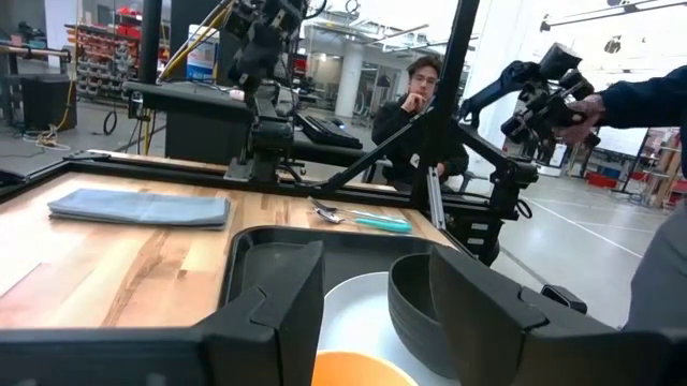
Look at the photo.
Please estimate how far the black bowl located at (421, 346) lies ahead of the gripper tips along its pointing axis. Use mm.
About 133 mm.
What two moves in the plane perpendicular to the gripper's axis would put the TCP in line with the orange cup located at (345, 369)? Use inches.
0.4 in left; 5.0 in down.
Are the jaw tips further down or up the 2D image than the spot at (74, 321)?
Up.
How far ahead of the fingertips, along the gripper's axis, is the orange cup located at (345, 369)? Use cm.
About 7.6 cm.
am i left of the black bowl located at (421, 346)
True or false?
True.
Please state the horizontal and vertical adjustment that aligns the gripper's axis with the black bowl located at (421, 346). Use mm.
52 mm right; 162 mm down.
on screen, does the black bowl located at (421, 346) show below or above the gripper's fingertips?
Below.
